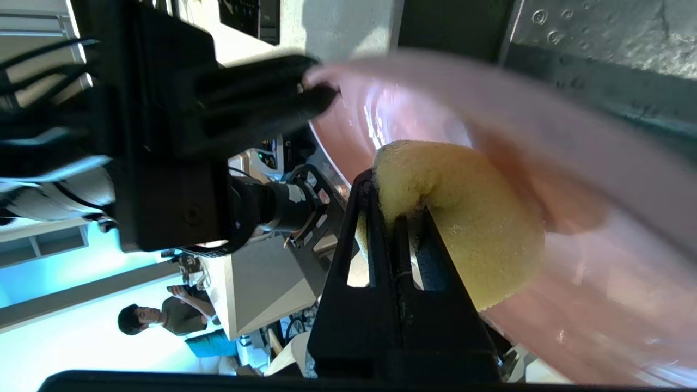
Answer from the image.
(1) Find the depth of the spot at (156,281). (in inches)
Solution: 145.5in
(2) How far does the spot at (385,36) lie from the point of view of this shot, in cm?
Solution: 41.5cm
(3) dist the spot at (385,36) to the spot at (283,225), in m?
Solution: 0.342m
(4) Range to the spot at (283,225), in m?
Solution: 0.603m
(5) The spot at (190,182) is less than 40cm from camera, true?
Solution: yes
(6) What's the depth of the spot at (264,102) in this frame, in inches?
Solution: 5.7in
